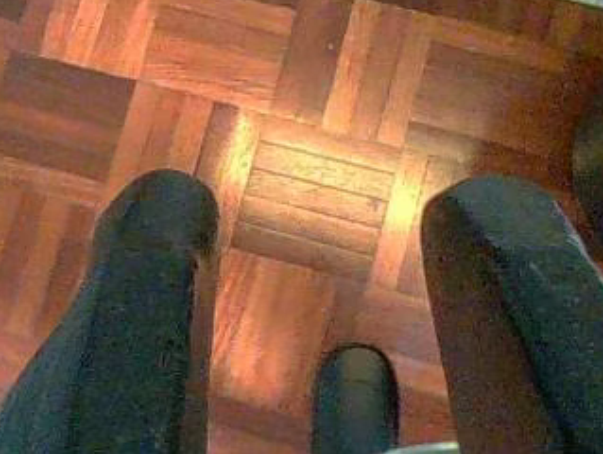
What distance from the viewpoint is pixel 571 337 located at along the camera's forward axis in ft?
0.226

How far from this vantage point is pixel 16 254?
2.226ft

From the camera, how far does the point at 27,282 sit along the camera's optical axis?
0.677 meters

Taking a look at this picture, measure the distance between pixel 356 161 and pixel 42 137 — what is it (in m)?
0.284

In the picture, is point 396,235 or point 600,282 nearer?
point 600,282

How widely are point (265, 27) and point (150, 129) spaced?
13.9 cm

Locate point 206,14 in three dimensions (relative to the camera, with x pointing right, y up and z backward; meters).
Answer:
(-0.086, 0.194, -0.686)

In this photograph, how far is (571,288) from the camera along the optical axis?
0.074 metres

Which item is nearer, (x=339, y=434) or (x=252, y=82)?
(x=339, y=434)

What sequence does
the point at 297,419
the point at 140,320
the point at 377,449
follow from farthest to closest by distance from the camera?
the point at 297,419, the point at 377,449, the point at 140,320

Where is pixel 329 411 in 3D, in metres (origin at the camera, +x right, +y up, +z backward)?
(0.022, -0.144, -0.620)

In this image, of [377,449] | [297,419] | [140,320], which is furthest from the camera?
[297,419]

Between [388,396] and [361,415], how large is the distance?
0.037 m

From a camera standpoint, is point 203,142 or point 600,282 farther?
point 203,142

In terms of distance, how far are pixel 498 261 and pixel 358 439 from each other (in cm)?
52.2

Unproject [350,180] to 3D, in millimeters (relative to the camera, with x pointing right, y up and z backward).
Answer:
(43, 41, -677)

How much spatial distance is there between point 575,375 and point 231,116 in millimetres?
631

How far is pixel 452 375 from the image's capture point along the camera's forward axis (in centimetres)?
9.8

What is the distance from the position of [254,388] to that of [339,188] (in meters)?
0.187

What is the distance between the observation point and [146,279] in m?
0.073

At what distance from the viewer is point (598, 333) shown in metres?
0.069

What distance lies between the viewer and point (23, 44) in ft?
2.264

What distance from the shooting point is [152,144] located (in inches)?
26.84
